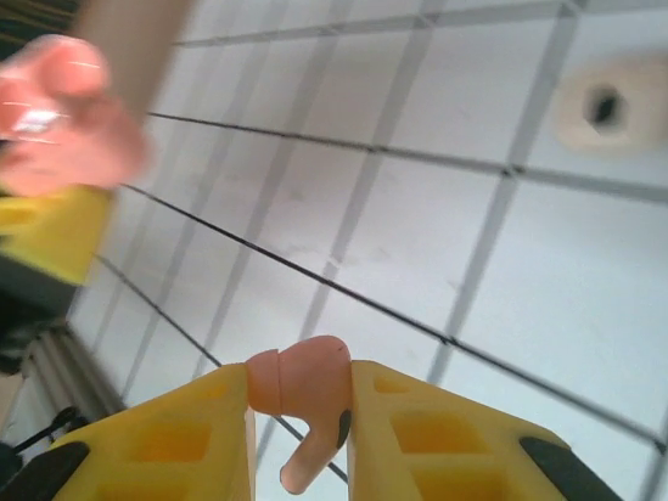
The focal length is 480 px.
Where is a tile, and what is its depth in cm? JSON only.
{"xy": [574, 305], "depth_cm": 22.4}
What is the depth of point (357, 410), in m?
0.071
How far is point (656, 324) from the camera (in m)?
0.201
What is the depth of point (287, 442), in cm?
32.2
